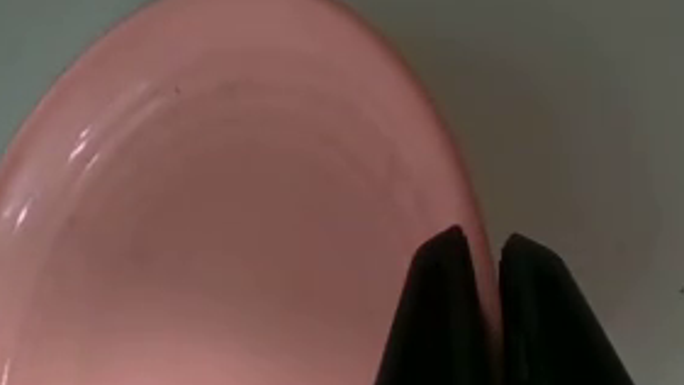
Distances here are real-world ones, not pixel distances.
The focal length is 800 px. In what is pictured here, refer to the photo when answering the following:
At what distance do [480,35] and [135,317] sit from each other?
104mm

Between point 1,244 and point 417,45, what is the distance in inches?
4.38

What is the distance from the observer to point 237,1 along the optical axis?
158 millimetres

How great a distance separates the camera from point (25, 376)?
0.613 ft

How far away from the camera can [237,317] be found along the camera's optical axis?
161mm

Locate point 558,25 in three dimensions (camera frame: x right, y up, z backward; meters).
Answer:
(0.051, 0.039, -0.185)

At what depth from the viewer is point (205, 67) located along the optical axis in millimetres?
167

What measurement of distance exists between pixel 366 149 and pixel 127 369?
0.251 feet

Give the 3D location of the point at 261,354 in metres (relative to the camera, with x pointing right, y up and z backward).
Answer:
(-0.016, -0.032, -0.157)

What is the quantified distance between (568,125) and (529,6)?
3.6cm

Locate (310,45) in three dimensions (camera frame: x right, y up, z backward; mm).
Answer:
(-5, 26, -148)

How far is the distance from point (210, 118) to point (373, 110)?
4.3cm

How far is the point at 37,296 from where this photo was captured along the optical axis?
7.50 inches

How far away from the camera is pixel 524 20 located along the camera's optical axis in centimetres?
19.0

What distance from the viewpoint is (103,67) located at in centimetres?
18.2

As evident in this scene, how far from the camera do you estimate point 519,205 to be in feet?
0.550

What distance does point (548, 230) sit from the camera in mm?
163

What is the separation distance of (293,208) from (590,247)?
0.199ft
